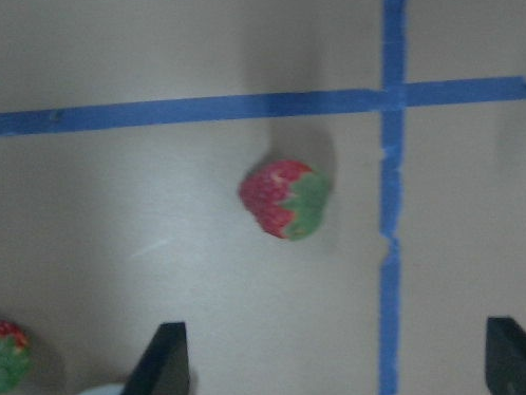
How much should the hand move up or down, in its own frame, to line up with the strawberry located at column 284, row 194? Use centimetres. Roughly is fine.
4 centimetres up.
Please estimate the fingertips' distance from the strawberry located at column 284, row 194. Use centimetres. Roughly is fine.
About 5 centimetres.
